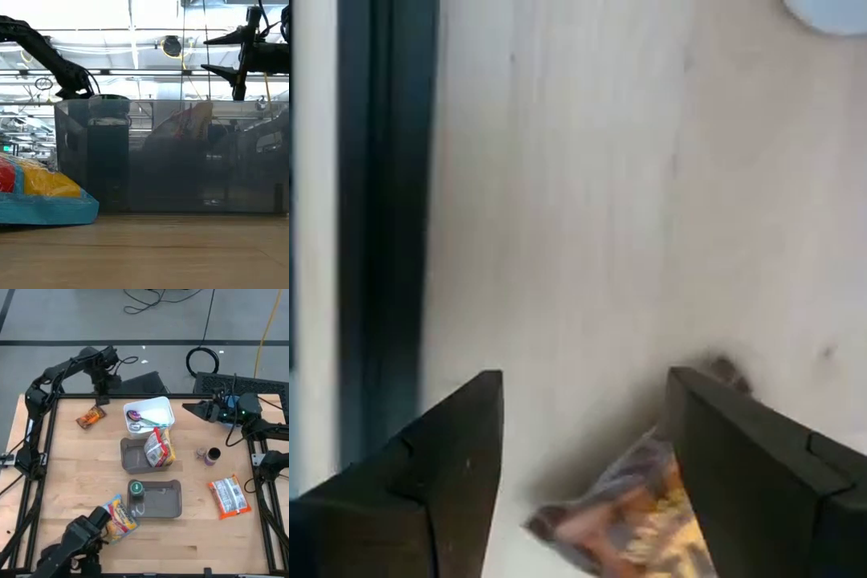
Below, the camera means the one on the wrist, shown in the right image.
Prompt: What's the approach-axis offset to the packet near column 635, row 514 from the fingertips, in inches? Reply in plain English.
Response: Around 0.9 in forward.

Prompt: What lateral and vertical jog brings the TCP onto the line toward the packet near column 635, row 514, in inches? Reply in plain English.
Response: Correction is 0.7 in right and 2.2 in down.

